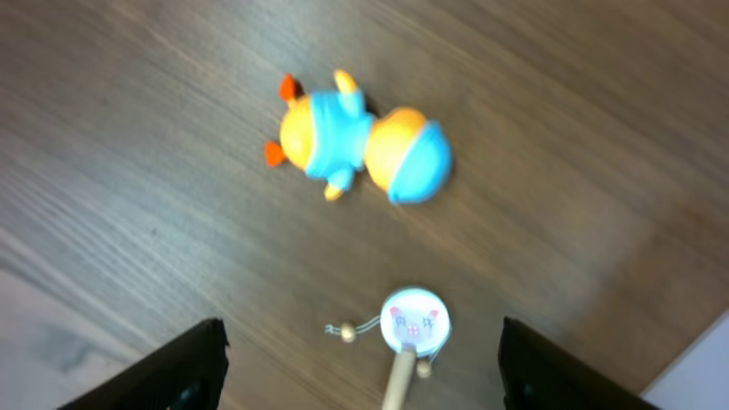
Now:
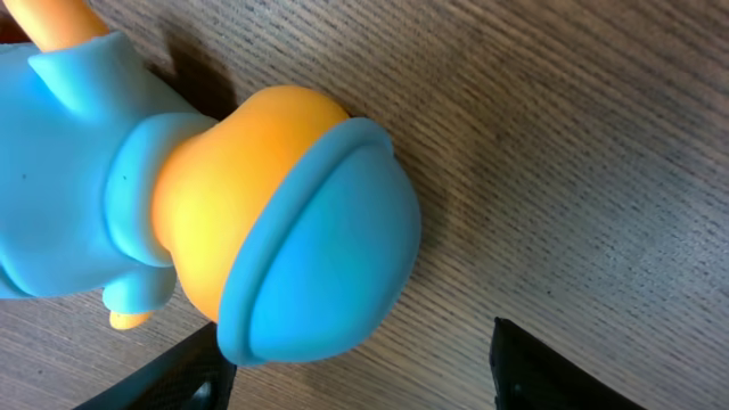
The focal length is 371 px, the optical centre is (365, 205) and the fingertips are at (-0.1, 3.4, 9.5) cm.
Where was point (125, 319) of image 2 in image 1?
[335, 192]
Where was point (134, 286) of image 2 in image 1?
[346, 176]
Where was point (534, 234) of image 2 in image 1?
[491, 178]
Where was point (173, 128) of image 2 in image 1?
[372, 120]
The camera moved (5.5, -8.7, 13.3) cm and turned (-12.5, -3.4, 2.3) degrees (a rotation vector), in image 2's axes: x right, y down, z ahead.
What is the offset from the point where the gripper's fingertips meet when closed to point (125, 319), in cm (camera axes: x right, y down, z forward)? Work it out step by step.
Match in image 1: (335, 192)
Lens distortion: small
Corrected for the turn = (335, 192) rotated by (12.5, 3.4, -2.3) degrees = (354, 110)
Disparity in x = 354 - 125 = 229 px
Pixels from centre = 354 - 365 = -11 px
Depth = (focal length · move right - pixels from centre · move ahead) / disparity = (371 · 5.5 - (-11) · 13.3) / 229 = (2040.5 - (-146.3)) / 229 = 2186.8 / 229 = 9.5 cm
Right of the camera = (x - centre x) · depth / focal length = (125 - 365) · 9.5 / 371 = -6.1 cm
Down from the camera = (y - centre y) · depth / focal length = (319 - 205) · 9.5 / 371 = 2.9 cm
From the fingertips = (right, down, depth) - fingertips = (-6.1, 2.9, 9.5) - (-0.1, 3.4, 9.5) = (-6.0, -0.5, 0.0) cm
If I closed now, would that point be between the fingertips? no
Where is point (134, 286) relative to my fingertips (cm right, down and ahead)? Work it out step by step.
Match in image 1: (346, 176)
Lens distortion: small
Corrected for the turn = (346, 176) rotated by (12.5, 3.4, -2.3) degrees = (365, 92)
Disparity in x = 365 - 134 = 231 px
Pixels from centre = 365 - 365 = 0 px
Depth = (focal length · move right - pixels from centre · move ahead) / disparity = (371 · 5.5 - 0 · 13.3) / 231 = (2040.5 - 0) / 231 = 2040.5 / 231 = 8.8 cm
Right of the camera = (x - centre x) · depth / focal length = (134 - 365) · 8.8 / 371 = -5.5 cm
Down from the camera = (y - centre y) · depth / focal length = (286 - 205) · 8.8 / 371 = 1.9 cm
From the fingertips = (right, down, depth) - fingertips = (-5.5, 1.9, 8.8) - (-0.1, 3.4, 9.5) = (-5.4, -1.5, -0.7) cm
If I closed now, would that point be between the fingertips? no
